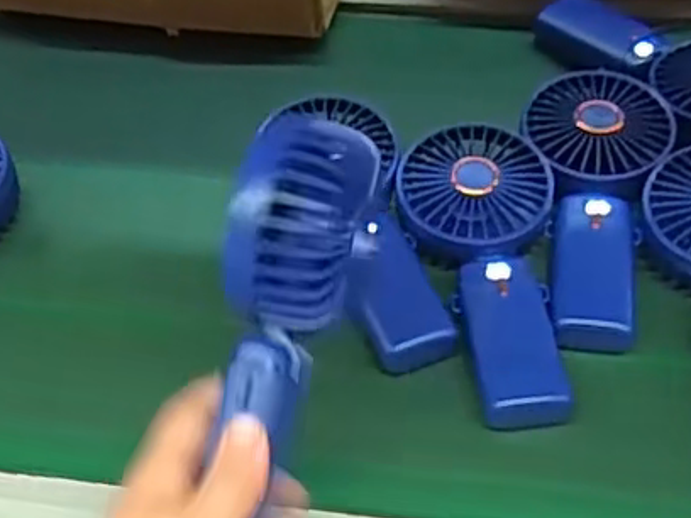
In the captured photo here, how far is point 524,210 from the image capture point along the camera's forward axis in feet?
1.751

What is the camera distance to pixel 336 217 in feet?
1.203

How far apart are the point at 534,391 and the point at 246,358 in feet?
0.583

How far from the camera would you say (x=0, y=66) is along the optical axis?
0.925 m

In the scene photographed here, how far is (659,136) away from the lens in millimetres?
563

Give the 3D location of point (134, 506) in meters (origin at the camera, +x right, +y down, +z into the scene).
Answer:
(-0.076, 0.089, 0.334)

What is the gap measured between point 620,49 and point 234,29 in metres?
0.262

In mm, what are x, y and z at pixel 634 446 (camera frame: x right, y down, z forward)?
(151, 98, 511)

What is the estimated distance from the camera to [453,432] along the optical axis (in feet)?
1.687

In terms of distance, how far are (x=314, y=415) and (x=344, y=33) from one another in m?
0.328

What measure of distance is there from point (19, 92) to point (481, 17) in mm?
504

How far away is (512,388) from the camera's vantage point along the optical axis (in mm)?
482

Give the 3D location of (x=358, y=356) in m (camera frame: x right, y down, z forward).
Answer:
(0.006, 0.052, 0.510)

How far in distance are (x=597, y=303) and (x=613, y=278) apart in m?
0.020

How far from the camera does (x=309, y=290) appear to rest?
1.217 ft

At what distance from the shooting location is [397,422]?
51.3cm

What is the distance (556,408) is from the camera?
47.8 centimetres
